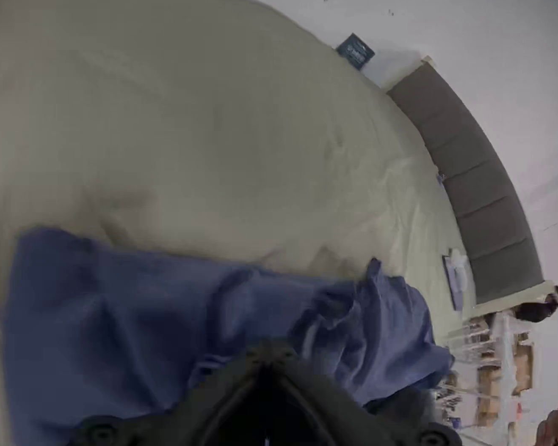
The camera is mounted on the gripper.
### What's the distance from my viewpoint to the surface at (x=65, y=205)?
A) 192 millimetres B) 113 millimetres
B)

### What depth does the camera see the surface at (x=476, y=200) at?
A) 312 millimetres B) 686 millimetres
B)

### If I'm looking through this camera, how far away is the surface at (x=479, y=237)?
A) 438 millimetres B) 657 millimetres
B)

### Which is farther out, the surface at (x=195, y=61) or the surface at (x=475, y=264)?
A) the surface at (x=195, y=61) B) the surface at (x=475, y=264)
B)

### Work out how far the surface at (x=346, y=229) is from the camera's viewpoint.
A) 443 millimetres B) 294 millimetres
B)

